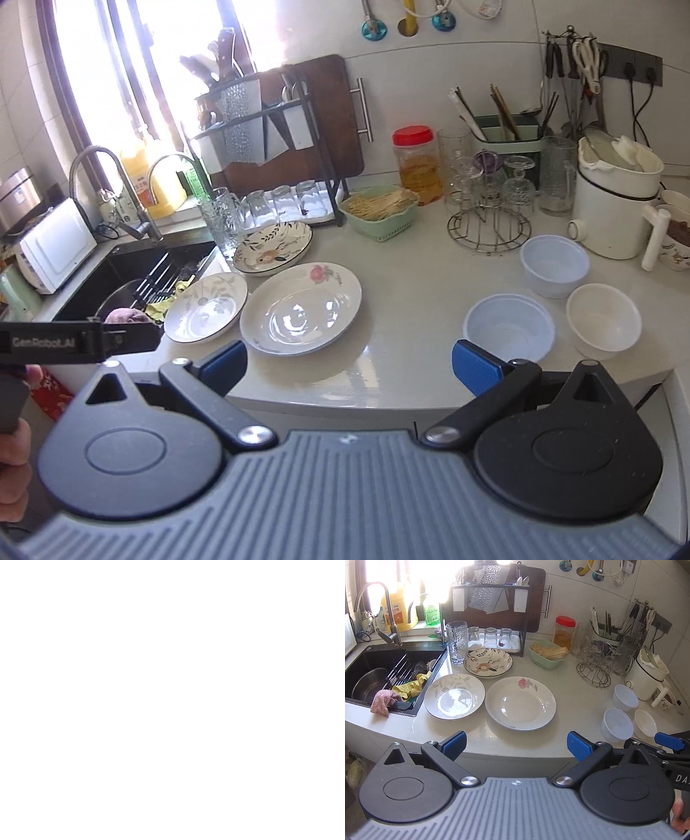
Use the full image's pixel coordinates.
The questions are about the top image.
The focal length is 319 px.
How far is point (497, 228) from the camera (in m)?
0.569
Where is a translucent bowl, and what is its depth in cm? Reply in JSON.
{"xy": [509, 328], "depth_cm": 39.2}
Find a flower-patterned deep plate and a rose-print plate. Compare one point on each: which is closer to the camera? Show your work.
Flower-patterned deep plate: pixel (272, 248), depth ~ 68.9 cm
Rose-print plate: pixel (302, 308), depth ~ 51.8 cm
Depths: 51.8 < 68.9
Closer: rose-print plate
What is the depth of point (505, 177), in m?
0.538
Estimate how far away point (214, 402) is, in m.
0.065
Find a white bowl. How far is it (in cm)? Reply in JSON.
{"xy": [603, 319], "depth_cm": 34.4}
